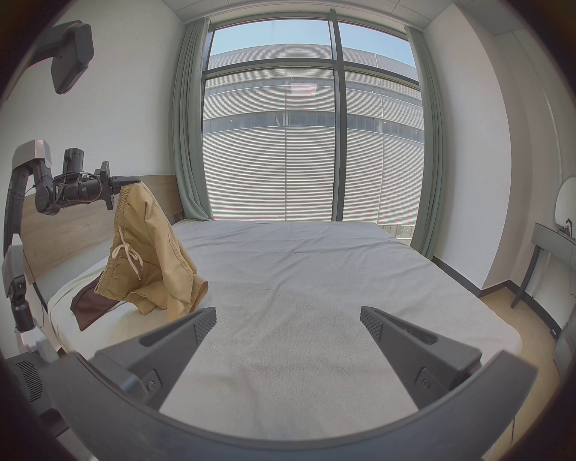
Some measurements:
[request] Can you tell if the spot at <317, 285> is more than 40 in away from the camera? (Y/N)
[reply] N
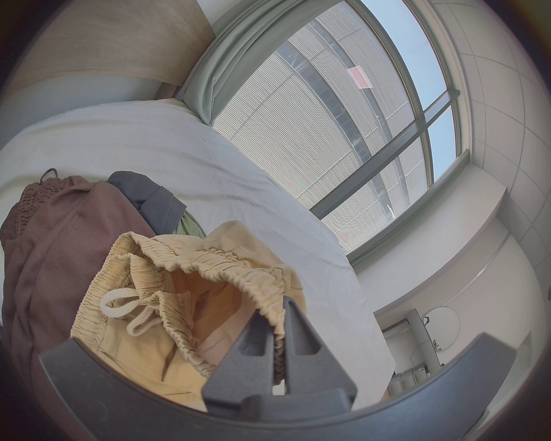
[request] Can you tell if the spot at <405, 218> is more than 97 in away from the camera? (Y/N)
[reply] N
